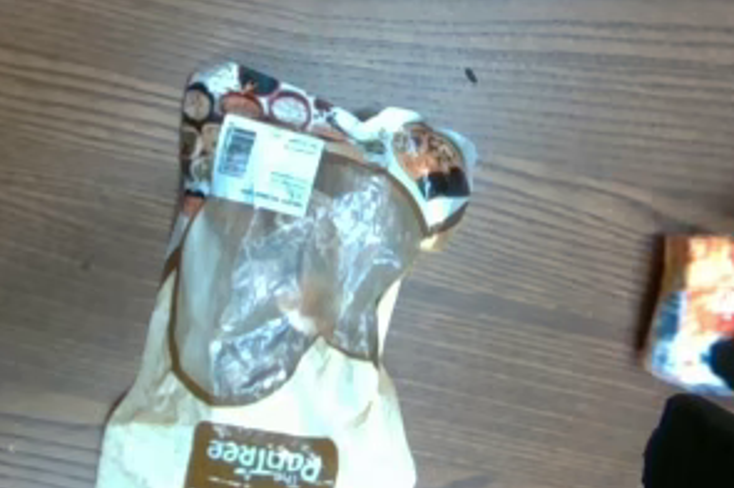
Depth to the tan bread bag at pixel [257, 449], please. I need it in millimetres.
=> 374 mm.
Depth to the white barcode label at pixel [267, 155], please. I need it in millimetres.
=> 379 mm.
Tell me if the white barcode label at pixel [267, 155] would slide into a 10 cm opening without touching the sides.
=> Yes.
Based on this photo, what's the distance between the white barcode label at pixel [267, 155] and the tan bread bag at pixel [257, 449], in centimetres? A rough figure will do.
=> 14 cm.
